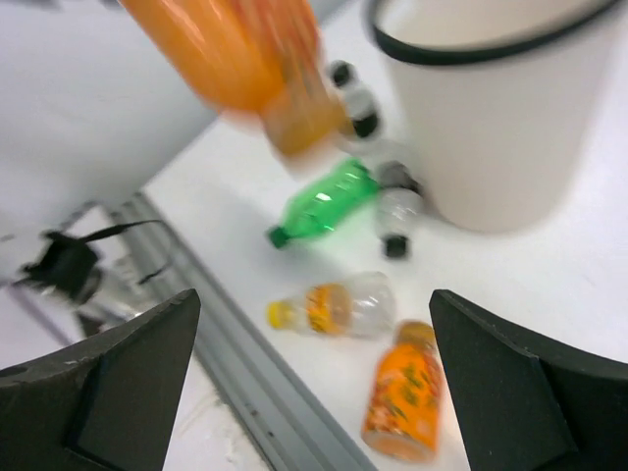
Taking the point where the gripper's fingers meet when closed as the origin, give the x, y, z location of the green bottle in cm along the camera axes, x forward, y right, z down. [35.3, -0.2, -5.8]
